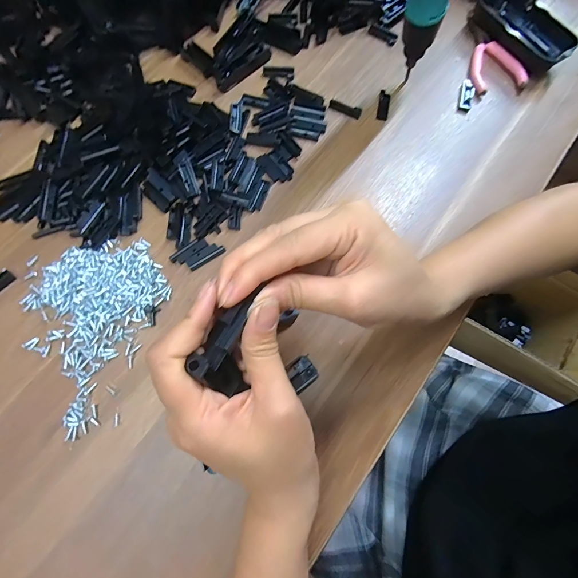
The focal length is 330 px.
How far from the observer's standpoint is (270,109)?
33.6 cm

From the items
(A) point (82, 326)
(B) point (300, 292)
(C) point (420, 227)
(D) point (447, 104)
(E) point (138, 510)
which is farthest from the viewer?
(D) point (447, 104)

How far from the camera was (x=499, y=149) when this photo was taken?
329 millimetres

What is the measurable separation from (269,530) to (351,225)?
0.163 metres

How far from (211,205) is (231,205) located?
0.73 inches

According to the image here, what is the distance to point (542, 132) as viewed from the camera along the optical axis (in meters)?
0.330

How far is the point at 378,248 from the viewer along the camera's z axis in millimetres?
160

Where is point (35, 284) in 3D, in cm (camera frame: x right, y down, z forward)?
(-22.0, -0.4, 28.3)

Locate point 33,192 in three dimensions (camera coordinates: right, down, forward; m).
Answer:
(-0.234, -0.088, 0.299)

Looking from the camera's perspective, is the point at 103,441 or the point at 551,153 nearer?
the point at 103,441

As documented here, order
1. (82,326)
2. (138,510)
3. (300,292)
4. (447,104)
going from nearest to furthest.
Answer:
(300,292) → (138,510) → (82,326) → (447,104)

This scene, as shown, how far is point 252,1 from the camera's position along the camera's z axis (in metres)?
0.364

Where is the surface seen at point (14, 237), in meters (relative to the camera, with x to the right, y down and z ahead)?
(-0.250, -0.047, 0.297)

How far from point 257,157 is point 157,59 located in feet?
0.569

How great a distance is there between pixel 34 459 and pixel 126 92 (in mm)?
332

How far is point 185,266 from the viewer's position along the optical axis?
0.956 ft

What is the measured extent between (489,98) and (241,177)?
0.277 m

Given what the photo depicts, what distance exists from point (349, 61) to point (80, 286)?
36.1cm

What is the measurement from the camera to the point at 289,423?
5.91 inches

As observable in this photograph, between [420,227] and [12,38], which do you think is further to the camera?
[12,38]

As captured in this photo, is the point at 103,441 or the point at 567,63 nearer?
the point at 103,441

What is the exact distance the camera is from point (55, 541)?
9.03 inches

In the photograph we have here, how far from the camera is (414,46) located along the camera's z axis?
0.305 metres
